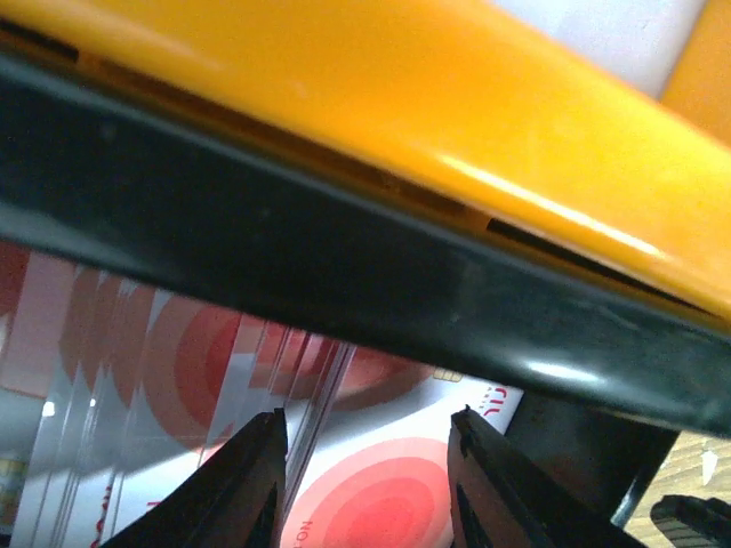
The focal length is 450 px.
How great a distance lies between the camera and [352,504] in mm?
115

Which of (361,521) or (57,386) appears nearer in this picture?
(57,386)

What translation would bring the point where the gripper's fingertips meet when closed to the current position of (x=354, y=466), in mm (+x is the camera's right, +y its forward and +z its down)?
(-3, 16, 12)

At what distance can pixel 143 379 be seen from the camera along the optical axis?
0.09 m

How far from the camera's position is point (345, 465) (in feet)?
0.36

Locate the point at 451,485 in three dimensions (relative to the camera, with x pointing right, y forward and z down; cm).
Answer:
(1.9, 9.4, 4.4)

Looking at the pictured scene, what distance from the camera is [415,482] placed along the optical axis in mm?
118

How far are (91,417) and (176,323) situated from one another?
0.091 feet

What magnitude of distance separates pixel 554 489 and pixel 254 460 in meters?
0.04

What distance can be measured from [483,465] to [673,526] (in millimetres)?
42

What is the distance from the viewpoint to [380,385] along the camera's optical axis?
0.10 meters

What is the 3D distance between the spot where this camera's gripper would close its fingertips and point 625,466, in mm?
58

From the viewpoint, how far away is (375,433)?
109 mm

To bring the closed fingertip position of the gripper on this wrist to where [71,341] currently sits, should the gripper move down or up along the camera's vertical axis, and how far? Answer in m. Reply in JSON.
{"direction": "up", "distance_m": 0.022}

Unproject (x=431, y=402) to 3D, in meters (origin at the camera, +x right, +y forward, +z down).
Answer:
(0.017, 0.110, 0.030)

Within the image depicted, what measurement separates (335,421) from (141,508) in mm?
48

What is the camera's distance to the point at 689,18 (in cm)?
9.3

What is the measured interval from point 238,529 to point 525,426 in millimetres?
79

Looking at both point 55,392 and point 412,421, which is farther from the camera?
point 412,421

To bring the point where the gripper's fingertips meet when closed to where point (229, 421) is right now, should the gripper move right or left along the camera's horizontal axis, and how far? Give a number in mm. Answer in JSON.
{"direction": "left", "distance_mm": 31}

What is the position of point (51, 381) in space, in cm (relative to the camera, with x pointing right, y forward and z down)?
(-6.3, 8.9, 2.1)

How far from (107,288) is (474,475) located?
0.249 ft

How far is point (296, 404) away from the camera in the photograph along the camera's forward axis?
10.2 cm

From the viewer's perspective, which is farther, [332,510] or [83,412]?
[332,510]

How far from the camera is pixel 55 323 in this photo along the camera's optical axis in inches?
3.39
